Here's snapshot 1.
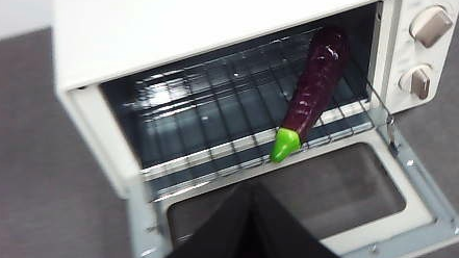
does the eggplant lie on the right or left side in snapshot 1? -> right
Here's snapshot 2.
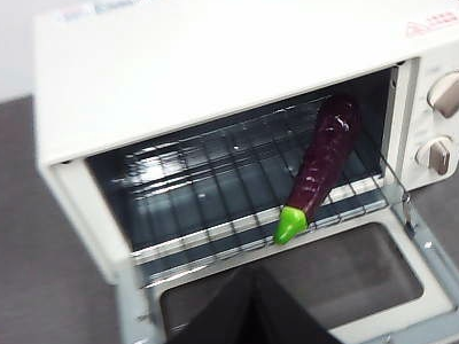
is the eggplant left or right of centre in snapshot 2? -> right
